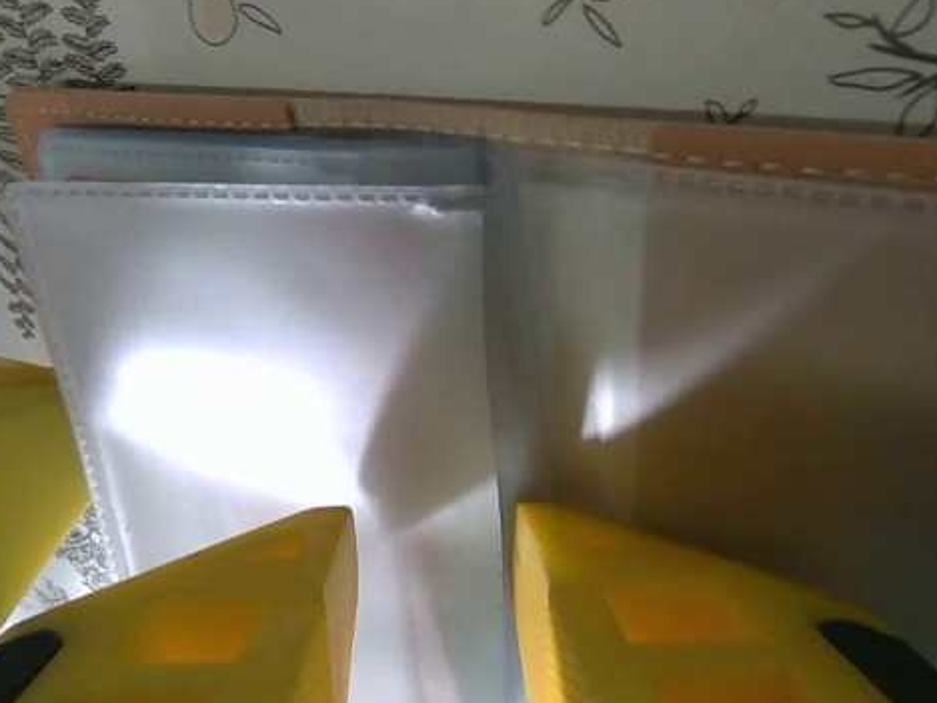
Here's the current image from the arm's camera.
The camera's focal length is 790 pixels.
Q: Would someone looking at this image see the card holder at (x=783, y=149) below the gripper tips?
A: no
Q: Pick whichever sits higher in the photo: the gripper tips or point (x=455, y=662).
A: the gripper tips
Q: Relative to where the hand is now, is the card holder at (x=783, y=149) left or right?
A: right
